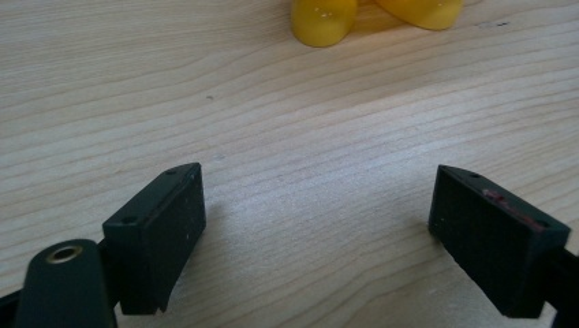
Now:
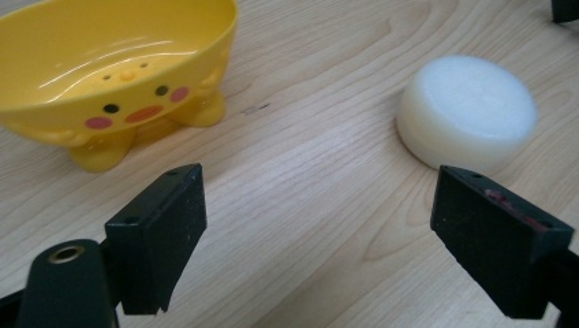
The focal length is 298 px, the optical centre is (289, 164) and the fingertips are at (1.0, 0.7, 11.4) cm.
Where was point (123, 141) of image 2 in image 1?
[349, 19]
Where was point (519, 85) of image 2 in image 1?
out of view
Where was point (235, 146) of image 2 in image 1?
[469, 56]
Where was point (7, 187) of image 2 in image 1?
[227, 41]
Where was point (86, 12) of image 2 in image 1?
out of view
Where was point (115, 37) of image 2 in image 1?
out of view
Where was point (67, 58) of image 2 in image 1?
out of view
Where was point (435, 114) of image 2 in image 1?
out of view
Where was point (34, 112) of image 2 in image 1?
out of view
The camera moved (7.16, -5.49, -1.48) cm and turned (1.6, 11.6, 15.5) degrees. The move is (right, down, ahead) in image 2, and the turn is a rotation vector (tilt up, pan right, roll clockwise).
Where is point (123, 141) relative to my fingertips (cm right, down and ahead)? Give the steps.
In image 1: (349, 19)
Lens distortion: small
Corrected for the turn = (349, 19) rotated by (-1.6, -11.6, -15.5) degrees = (249, 28)
Parallax in x = 249 - 123 = 126 px
Pixels from centre = 249 - 289 = -40 px
Depth = (focal length · move right - pixels from centre · move ahead) / parallax = (298 · 7.16 - (-40) · (-1.48)) / 126 = (2133.68 - 59.2) / 126 = 2074.48 / 126 = 16.5 cm
Right of the camera = (x - centre x) · depth / focal length = (123 - 289) · 16.5 / 298 = -9.2 cm
Down from the camera = (y - centre y) · depth / focal length = (141 - 164) · 16.5 / 298 = -1.3 cm
From the fingertips = (right, down, depth) - fingertips = (-9.2, -1.3, 16.5) - (1.0, 0.7, 11.4) = (-10.2, -2.0, 5.1) cm
Between the fingers? no
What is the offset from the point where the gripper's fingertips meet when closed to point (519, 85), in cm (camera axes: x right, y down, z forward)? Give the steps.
In image 1: out of view, so can't triangulate
Estimated depth ≈ 15.8 cm
Right of the camera ≈ 12.4 cm
Down from the camera ≈ -4.2 cm
From the fingertips = (right, down, depth) - fingertips = (12.4, -4.2, 15.8) - (1.0, 0.7, 11.4) = (11.4, -4.9, 4.4) cm
Between the fingers? no
